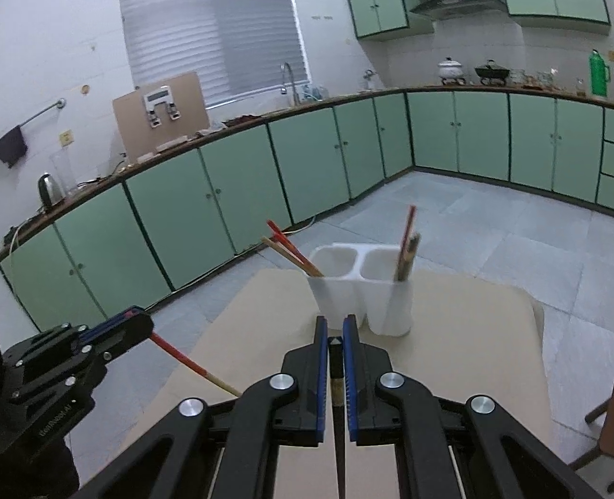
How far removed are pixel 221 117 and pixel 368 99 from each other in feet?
3.609

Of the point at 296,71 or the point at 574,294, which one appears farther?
the point at 296,71

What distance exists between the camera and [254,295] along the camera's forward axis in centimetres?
59.7

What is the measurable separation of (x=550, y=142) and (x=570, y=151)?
6.29 inches

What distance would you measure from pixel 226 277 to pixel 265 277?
1.098 m

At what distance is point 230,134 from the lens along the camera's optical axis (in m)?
1.494

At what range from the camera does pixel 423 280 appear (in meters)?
0.501

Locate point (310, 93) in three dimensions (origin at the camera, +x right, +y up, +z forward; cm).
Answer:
(0.3, 130.7, 221.6)

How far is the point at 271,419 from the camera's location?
0.224 feet

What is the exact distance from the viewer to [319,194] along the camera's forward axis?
1.952m

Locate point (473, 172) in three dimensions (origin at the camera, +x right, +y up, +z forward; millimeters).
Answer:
(1343, 633, 2054)

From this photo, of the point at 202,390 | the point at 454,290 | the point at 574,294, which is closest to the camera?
the point at 202,390

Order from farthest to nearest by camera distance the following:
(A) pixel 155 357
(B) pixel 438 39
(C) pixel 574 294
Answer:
(B) pixel 438 39 > (A) pixel 155 357 > (C) pixel 574 294

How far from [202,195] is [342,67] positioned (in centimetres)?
187.1

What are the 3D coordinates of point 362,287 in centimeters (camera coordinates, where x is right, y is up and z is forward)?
(7.2, -4.9, 37.6)

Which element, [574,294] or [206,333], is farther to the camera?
[574,294]

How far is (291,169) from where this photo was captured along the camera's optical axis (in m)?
1.778

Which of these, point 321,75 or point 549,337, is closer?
point 549,337

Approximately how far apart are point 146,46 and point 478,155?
259.7 cm

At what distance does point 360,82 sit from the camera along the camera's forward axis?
8.290 feet

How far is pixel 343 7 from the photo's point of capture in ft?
6.966

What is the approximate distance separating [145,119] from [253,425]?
1.764m

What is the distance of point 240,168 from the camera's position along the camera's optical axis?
1595 millimetres
